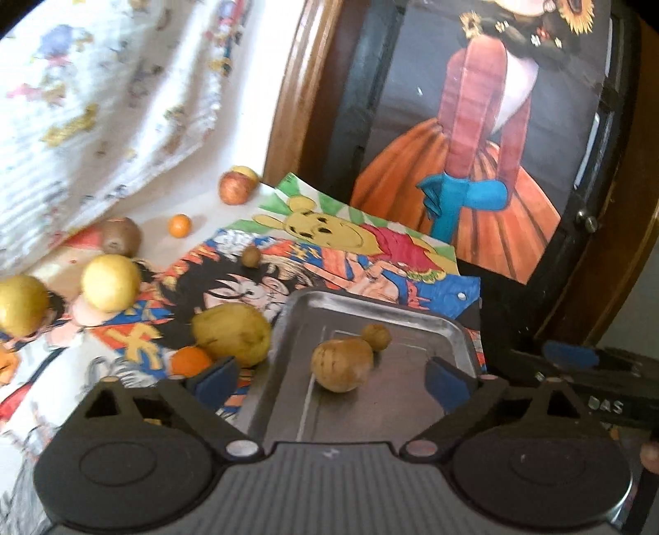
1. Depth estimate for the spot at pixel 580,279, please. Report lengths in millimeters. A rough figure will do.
Approximately 692 millimeters.
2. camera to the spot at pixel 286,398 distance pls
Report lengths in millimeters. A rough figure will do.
Somewhere near 221 millimeters.
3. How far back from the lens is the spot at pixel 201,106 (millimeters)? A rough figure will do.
It's about 377 millimeters away.
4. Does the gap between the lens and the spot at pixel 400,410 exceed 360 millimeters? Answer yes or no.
No
